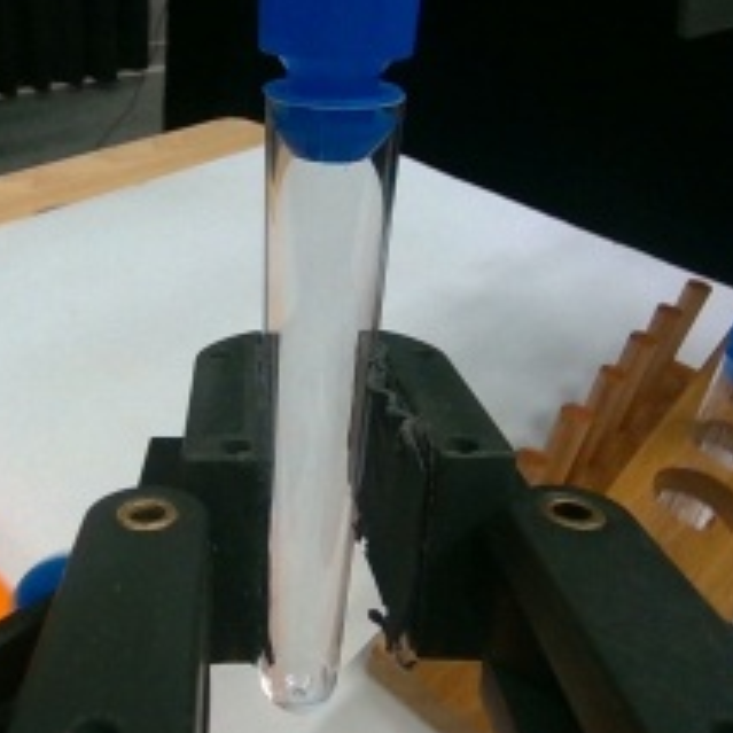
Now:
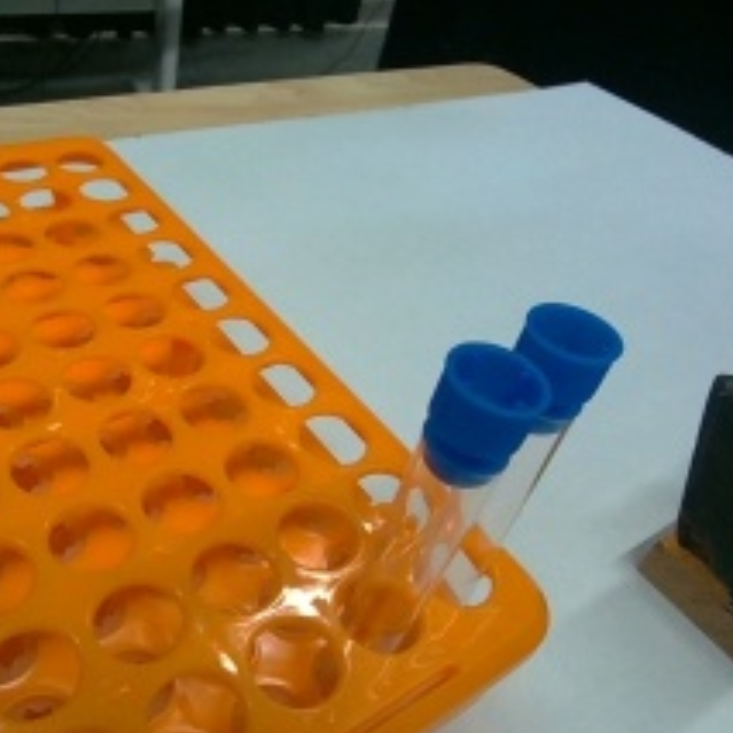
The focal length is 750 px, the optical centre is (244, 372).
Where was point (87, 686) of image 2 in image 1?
out of view
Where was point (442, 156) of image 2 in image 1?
[175, 233]
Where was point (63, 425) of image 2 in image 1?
out of view
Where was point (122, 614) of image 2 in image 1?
out of view
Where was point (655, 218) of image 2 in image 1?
[387, 260]
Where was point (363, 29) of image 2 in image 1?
[156, 72]
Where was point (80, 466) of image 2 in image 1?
out of view
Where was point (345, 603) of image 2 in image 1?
out of view
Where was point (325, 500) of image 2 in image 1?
out of view
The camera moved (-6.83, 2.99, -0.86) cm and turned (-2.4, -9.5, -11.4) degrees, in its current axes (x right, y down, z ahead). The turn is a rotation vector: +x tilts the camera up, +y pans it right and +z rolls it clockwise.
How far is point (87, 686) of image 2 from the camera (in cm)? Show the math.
Same point in image 1: out of view, so can't triangulate
Depth ~ 13.7 cm
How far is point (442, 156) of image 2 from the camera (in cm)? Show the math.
Same point in image 1: (175, 233)
Lens distortion: small
Without the rotation = (175, 233) rotated by (2.4, 9.5, 11.4) degrees = (331, 201)
Disparity in x = 331 - 442 = -111 px
Pixels from centre = 331 - 244 = 87 px
Depth = (focal length * move right - pixels from centre * move ahead) / disparity = (750 * (-6.83) - 87 * (-0.86)) / (-111) = (-5122.5 - (-74.82)) / (-111) = -5047.68 / (-111) = 45.5 cm
